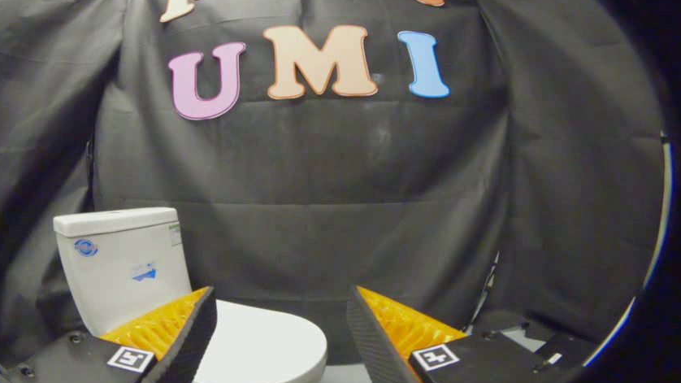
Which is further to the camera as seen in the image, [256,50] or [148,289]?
[256,50]

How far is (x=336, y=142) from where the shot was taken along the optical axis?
2.463 ft

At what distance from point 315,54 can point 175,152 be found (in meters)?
0.578

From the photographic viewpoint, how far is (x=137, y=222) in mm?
528

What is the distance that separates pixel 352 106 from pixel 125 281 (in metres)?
0.821

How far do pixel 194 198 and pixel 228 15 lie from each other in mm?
761

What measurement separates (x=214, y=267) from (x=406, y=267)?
61.7 centimetres

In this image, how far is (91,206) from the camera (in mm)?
680

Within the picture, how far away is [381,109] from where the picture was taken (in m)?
0.745

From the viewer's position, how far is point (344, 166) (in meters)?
0.758

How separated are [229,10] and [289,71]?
404mm

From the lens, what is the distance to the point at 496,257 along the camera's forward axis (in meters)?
0.811

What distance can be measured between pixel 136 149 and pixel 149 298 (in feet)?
1.949

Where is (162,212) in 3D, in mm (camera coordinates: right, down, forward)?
(-499, 72, 633)

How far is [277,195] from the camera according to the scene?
760 millimetres

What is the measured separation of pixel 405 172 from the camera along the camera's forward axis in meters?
0.766

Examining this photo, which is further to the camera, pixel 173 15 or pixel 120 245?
pixel 173 15

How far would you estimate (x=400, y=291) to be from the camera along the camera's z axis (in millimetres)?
794

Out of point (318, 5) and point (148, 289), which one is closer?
point (148, 289)

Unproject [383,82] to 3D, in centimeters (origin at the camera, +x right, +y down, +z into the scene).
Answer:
(14.2, -37.1, 73.8)

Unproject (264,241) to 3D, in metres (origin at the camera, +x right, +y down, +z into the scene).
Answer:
(-0.226, 0.177, 0.769)
